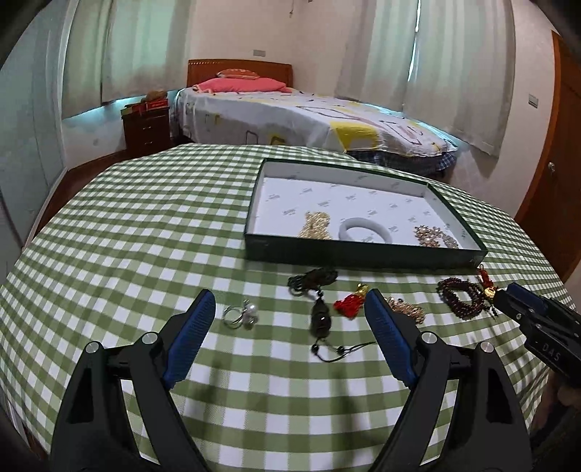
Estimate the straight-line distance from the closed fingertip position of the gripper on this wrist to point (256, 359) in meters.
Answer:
0.063

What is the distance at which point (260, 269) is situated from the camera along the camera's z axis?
21.5cm

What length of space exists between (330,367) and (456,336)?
0.463ft

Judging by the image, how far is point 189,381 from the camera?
12.1 cm

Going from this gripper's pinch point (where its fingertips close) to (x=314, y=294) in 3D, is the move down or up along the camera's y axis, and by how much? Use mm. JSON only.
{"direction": "down", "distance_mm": 20}

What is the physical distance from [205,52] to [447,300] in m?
2.747

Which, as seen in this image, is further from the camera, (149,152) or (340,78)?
(340,78)

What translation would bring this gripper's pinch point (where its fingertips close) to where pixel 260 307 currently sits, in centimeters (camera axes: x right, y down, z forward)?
(-2.6, 2.8, 5.1)

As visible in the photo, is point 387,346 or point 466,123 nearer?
point 387,346

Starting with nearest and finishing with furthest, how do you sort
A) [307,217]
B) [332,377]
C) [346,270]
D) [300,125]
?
[332,377]
[346,270]
[307,217]
[300,125]

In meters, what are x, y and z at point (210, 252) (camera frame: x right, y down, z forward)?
(-0.085, 0.020, 0.225)

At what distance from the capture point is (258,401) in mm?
118

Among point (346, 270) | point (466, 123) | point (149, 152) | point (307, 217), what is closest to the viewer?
point (346, 270)

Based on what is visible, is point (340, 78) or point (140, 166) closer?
point (140, 166)

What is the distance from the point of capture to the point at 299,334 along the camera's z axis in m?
0.165

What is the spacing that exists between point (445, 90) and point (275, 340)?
1.925 metres

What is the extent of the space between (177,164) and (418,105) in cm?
184.8

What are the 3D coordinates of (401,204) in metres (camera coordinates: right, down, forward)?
(0.196, -0.052, 0.361)

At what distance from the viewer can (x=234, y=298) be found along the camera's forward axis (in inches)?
7.29

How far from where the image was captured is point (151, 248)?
0.709 feet

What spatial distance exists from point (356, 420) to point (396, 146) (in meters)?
0.926

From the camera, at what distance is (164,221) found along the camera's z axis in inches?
10.11

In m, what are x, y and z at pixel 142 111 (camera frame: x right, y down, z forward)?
(-1.292, -1.075, 1.420)

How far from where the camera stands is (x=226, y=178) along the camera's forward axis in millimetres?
367

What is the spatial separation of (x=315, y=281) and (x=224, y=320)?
0.090 m

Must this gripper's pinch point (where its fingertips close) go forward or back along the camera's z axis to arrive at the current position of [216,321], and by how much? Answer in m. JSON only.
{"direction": "forward", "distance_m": 0.035}

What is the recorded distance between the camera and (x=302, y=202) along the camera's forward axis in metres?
0.324
